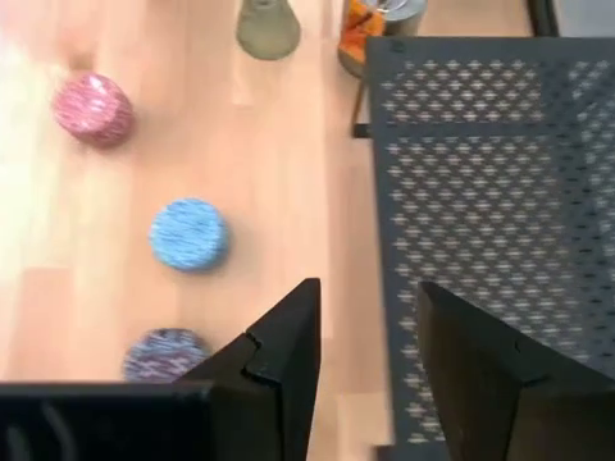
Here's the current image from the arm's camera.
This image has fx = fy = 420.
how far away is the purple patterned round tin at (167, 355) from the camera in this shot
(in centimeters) 33.6 cm.
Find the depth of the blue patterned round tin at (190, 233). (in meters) 0.362 m.
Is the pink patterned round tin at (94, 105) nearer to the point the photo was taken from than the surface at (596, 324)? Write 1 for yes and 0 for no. 0
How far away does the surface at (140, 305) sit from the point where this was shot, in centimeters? 38.8 cm.
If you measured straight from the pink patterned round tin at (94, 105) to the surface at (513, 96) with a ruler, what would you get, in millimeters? 356 mm.
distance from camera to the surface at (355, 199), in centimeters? 41.0 cm.
